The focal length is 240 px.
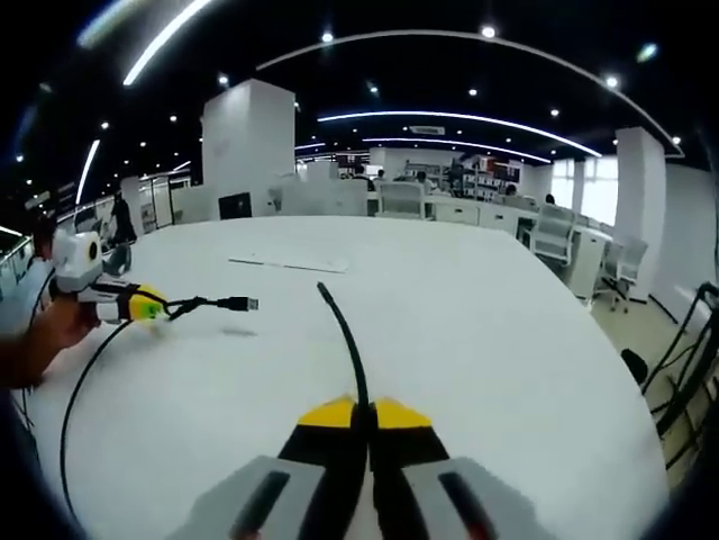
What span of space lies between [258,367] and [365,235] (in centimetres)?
52.9

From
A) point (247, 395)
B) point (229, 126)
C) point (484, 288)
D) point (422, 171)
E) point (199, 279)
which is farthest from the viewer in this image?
point (422, 171)

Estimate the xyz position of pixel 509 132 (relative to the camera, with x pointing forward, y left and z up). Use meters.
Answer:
(4.061, -3.628, 3.782)

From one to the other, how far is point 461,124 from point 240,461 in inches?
253.47

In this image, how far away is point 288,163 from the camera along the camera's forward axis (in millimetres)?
3010

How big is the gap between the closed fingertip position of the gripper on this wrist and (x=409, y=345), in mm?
108

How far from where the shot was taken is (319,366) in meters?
0.203

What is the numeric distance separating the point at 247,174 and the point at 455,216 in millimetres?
2391

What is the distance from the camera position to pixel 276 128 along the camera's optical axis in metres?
2.585

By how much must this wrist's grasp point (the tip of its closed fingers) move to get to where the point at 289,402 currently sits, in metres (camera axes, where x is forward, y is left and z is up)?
(0.036, 0.068, -0.036)

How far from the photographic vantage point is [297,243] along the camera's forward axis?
60.1 centimetres

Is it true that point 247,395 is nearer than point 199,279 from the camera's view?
Yes

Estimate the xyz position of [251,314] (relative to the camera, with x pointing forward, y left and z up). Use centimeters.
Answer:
(28.1, 14.4, -3.7)

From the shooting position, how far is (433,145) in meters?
4.952

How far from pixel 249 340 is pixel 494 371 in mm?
253

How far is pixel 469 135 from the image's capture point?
467.4 centimetres

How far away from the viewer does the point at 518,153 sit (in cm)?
446.9

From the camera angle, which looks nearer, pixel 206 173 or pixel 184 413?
pixel 184 413

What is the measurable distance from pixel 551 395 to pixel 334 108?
541.4cm

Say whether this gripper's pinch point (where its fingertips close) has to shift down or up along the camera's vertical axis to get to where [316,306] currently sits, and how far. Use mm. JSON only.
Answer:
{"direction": "up", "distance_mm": 28}

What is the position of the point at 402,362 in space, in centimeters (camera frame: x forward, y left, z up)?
(20.7, -3.7, -7.1)

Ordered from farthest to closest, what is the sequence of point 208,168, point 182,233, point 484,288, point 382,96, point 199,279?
point 382,96
point 208,168
point 182,233
point 199,279
point 484,288

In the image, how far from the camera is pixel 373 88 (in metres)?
2.860

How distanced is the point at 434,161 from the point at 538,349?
19.747ft

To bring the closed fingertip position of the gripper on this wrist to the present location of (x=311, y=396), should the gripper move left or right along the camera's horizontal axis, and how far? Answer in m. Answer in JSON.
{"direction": "left", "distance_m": 0.051}

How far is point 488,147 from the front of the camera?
4655mm

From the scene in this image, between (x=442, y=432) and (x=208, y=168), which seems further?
(x=208, y=168)
